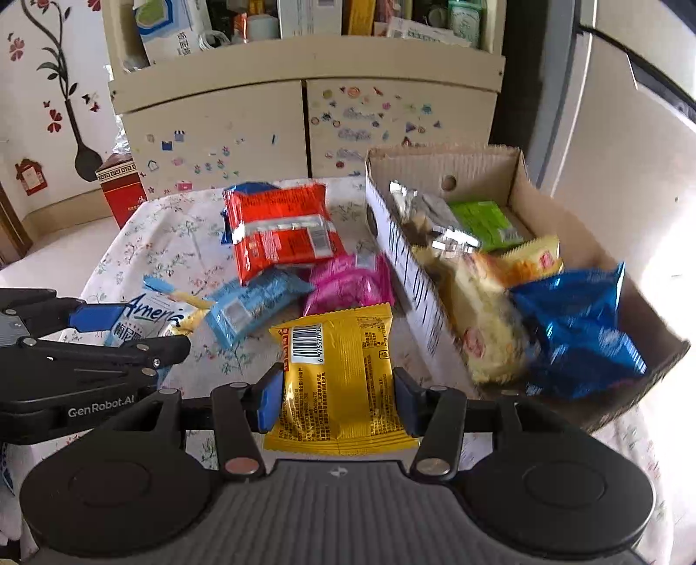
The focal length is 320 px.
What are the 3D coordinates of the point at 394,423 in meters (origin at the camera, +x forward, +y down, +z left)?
(0.121, 0.050, -0.022)

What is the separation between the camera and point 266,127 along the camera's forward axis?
385 millimetres

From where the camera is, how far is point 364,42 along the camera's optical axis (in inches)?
12.10

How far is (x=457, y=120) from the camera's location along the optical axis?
38.8cm

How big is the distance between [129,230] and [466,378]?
1.478 ft

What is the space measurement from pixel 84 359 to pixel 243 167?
38.7cm

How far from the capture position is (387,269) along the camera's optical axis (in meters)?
0.268

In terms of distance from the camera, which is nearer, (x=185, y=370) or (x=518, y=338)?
(x=518, y=338)

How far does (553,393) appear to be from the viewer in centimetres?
17.1

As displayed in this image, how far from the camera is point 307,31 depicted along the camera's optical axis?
0.300 m

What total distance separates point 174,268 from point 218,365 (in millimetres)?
143

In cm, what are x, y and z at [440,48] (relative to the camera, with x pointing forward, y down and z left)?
(30.9, -32.0, -13.2)

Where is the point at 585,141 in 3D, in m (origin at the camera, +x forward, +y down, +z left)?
(0.299, -0.208, -0.330)

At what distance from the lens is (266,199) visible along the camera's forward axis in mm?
284

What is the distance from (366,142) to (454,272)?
0.283m

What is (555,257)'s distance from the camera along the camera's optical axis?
0.698 ft

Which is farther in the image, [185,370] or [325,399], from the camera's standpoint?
[185,370]

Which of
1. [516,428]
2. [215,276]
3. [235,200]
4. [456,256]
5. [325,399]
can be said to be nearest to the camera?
[516,428]

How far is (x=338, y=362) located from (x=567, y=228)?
29.3cm

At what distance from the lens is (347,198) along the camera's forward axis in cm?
40.6

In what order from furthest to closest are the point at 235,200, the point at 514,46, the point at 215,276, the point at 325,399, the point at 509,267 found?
the point at 514,46, the point at 215,276, the point at 235,200, the point at 509,267, the point at 325,399

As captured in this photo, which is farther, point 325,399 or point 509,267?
point 509,267

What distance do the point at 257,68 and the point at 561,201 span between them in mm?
454
